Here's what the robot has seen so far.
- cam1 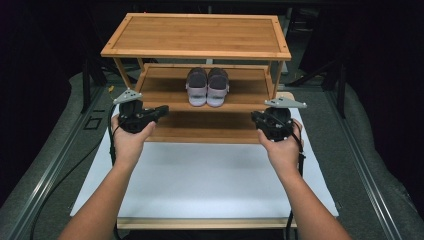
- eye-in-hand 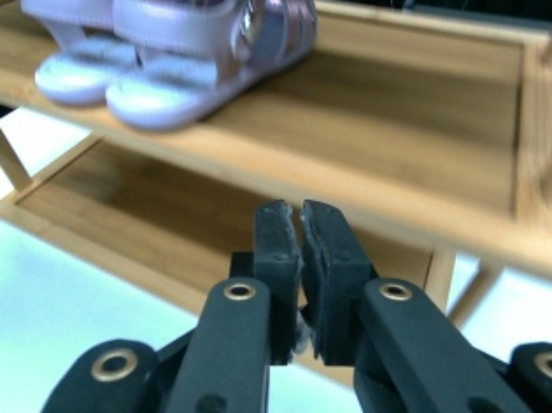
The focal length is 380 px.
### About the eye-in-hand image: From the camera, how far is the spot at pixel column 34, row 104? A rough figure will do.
The camera is 9in from the spot at pixel column 34, row 104.

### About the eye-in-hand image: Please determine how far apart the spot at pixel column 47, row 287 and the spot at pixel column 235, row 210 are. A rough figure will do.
About 8in, straight-line.

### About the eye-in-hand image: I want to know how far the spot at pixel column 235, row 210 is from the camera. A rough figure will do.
About 16in.

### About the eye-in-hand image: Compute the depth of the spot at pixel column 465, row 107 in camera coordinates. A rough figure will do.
Looks like 9in.

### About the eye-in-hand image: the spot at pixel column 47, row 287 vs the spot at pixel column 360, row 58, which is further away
The spot at pixel column 47, row 287 is further.

